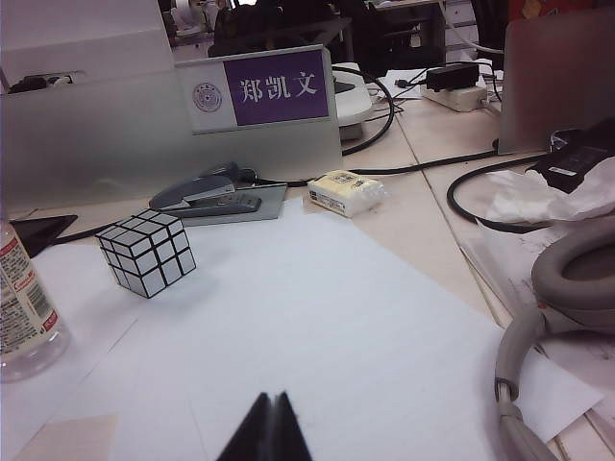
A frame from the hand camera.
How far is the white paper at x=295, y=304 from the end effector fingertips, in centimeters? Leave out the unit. 27.5
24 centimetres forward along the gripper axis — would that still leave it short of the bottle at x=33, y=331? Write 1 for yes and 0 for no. 0
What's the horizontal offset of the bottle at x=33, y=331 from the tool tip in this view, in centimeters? left 20.7
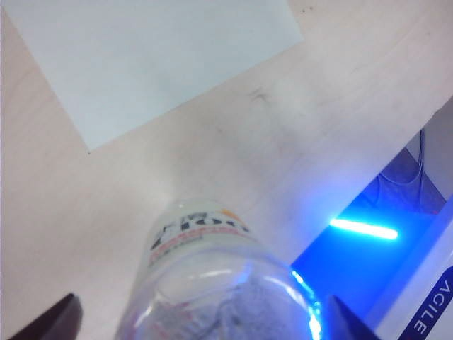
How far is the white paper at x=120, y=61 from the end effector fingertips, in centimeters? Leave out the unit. 22.3
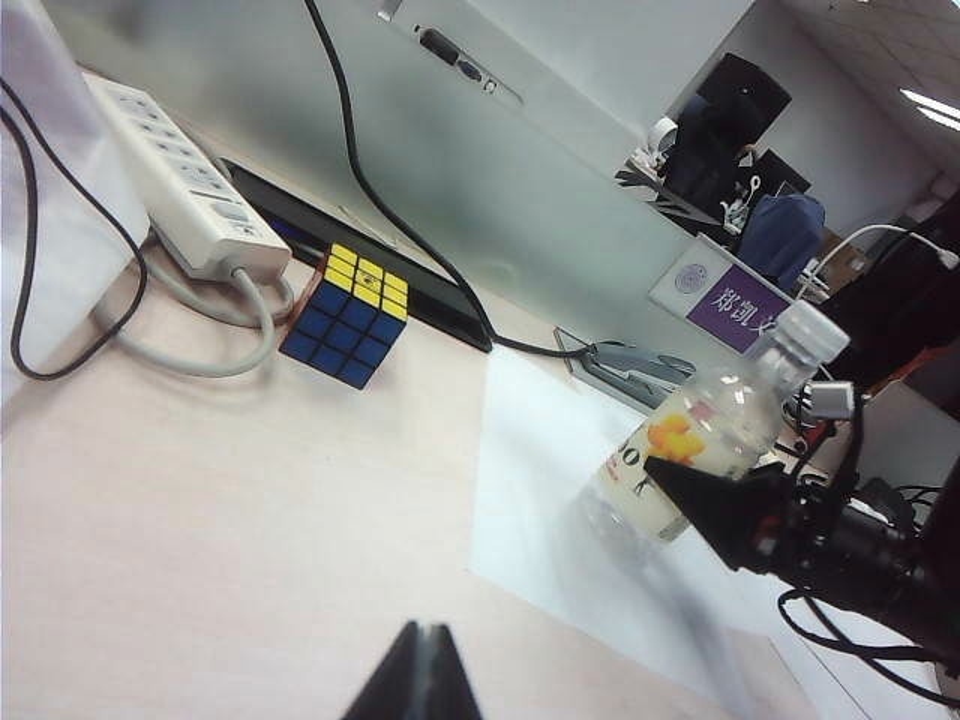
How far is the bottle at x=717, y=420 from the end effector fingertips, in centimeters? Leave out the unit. 37.8
